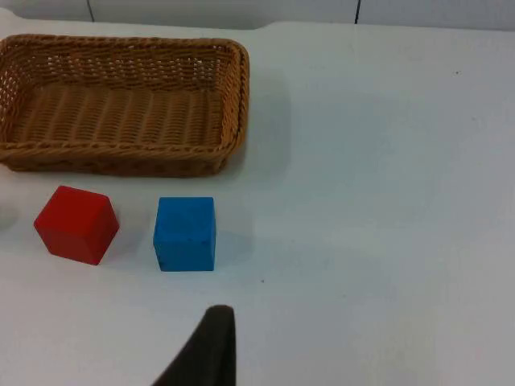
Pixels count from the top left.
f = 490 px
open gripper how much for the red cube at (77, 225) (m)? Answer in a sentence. The real width of the red cube at (77, 225) is roughly 0.070 m.
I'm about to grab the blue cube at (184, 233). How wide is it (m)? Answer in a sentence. A gripper closing on the blue cube at (184, 233) needs an opening of about 0.052 m.
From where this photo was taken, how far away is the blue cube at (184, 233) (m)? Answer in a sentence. The estimated depth of the blue cube at (184, 233) from the camera is 0.417 m.
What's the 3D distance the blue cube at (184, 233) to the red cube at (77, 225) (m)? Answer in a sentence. The estimated distance from the red cube at (77, 225) to the blue cube at (184, 233) is 0.094 m.
